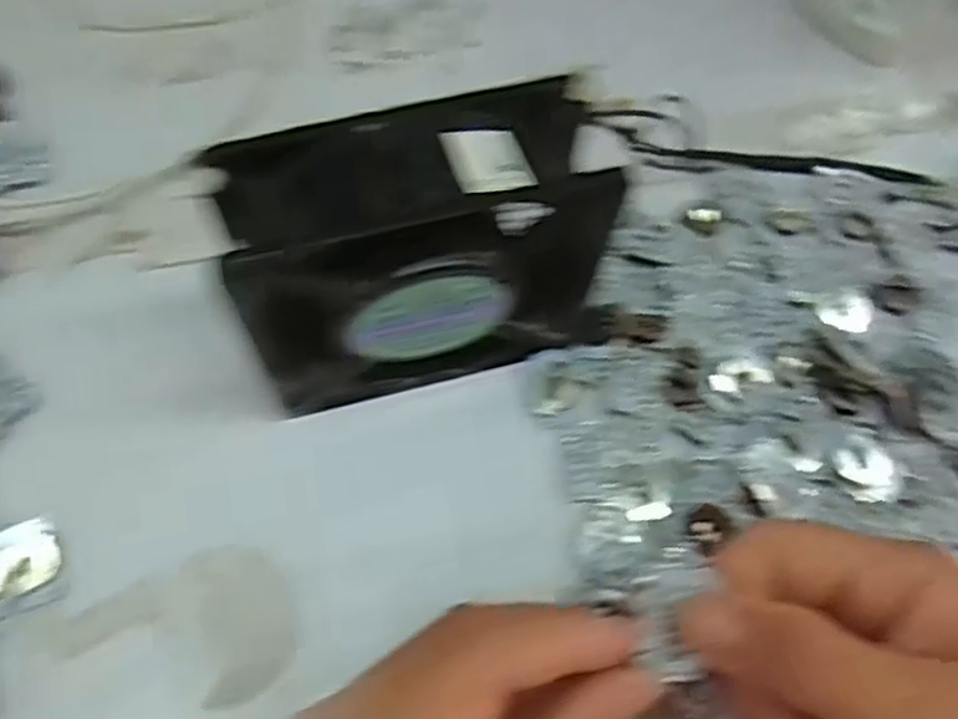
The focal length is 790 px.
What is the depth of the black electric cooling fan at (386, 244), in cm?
27.0
